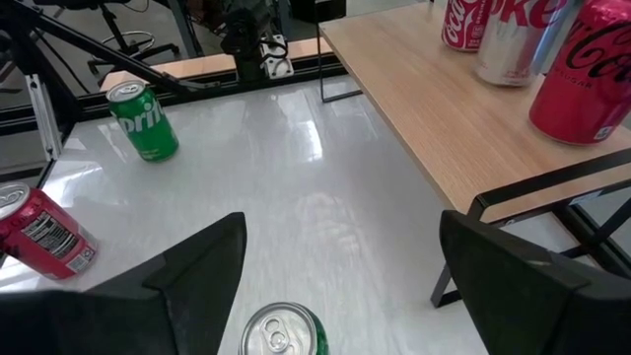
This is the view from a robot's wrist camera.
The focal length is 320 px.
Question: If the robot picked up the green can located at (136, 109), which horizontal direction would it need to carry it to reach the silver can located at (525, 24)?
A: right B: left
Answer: A

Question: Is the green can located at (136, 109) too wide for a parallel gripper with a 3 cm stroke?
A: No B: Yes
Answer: B

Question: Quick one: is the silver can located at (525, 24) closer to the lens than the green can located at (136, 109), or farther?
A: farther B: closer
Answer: B

